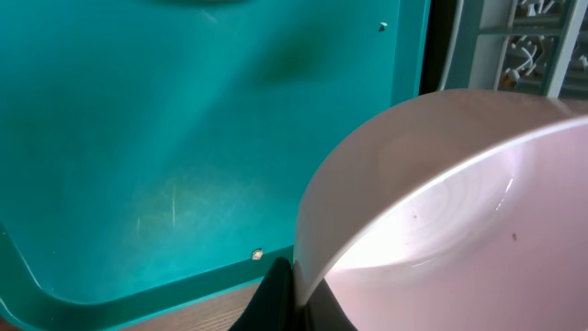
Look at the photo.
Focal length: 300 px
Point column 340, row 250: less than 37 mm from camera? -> no
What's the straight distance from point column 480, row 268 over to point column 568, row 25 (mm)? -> around 131 mm
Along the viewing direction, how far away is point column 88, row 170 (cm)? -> around 17.8 cm
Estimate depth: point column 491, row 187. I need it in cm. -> around 11.7 cm
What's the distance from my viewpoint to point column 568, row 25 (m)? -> around 0.150 m
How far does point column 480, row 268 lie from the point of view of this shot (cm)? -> around 12.7 cm
